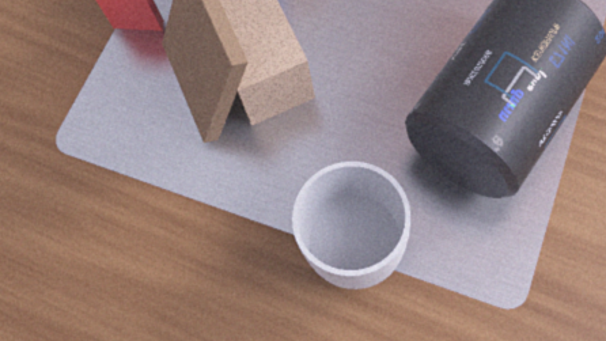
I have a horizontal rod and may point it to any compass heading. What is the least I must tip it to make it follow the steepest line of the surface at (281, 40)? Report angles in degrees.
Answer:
0
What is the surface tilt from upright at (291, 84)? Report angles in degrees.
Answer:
0
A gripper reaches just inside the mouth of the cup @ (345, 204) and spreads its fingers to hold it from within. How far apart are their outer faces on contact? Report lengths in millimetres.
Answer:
58
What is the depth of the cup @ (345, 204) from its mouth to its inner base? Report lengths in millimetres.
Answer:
44
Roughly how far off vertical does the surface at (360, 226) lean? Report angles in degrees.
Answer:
90
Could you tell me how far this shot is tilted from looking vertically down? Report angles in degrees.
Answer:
21
